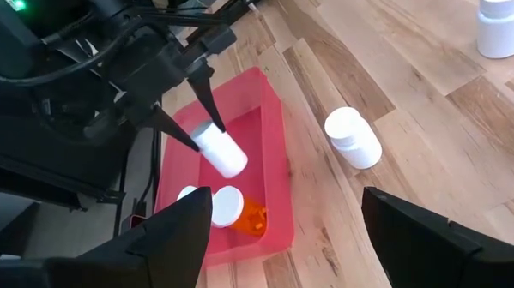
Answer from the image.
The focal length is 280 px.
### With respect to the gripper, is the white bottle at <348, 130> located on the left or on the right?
I'm going with right.

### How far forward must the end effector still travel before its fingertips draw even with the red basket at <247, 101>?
Approx. 35.4 cm.

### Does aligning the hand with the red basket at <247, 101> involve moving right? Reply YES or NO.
NO.

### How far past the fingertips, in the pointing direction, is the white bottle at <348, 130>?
Roughly 15.5 cm ahead of the tips.

